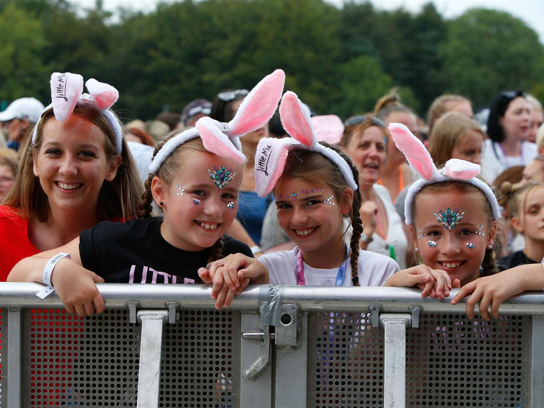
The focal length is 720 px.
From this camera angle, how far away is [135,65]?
6271 cm

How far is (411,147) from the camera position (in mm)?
2781

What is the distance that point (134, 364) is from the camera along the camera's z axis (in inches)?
88.1

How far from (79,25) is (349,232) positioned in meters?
66.1

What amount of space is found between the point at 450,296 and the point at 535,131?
676 centimetres

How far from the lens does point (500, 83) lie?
78320 mm

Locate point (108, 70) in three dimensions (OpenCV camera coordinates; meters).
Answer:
(-14.37, -11.74, 62.70)

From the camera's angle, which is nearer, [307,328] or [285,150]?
[307,328]

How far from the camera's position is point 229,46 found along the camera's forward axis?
6166cm

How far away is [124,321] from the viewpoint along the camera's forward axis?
2.26m

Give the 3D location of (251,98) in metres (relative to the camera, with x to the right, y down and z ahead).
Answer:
(-0.08, -0.40, 2.74)

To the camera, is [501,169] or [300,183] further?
[501,169]

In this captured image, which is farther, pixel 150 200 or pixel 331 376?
pixel 150 200

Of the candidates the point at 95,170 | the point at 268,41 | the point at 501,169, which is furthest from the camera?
the point at 268,41

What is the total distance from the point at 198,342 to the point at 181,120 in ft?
22.5

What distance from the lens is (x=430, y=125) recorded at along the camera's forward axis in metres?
7.57

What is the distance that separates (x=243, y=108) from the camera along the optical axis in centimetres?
278

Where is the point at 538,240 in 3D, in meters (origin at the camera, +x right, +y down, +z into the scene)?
(1.81, 0.25, 4.89)

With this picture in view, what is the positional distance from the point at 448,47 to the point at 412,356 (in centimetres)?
8024

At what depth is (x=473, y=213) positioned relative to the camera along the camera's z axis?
2954mm

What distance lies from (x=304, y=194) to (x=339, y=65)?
63948 millimetres

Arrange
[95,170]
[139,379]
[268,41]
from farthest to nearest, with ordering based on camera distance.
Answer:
[268,41] → [95,170] → [139,379]

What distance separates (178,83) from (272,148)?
58.9m
